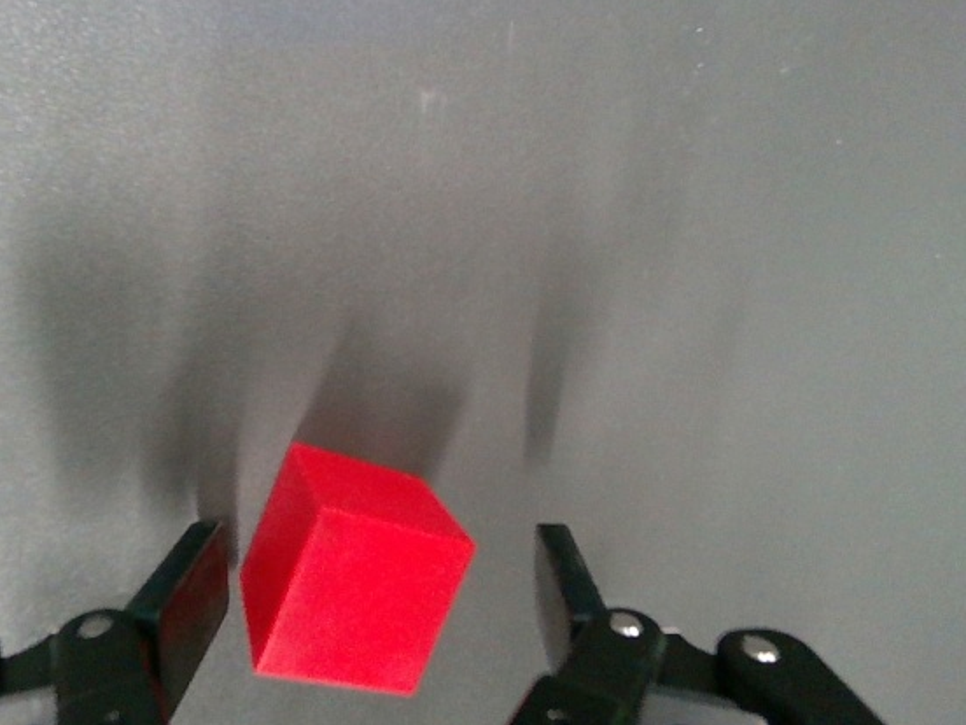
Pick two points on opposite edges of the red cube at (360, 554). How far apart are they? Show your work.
Physical span: about 4.7 cm
Edges: (313, 682), (392, 470)
Span in pixels = sqrt((392 - 313)^2 + (682 - 470)^2) = 226 px
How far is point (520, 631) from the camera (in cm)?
18.5
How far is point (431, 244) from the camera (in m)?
0.158
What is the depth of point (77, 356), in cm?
13.8
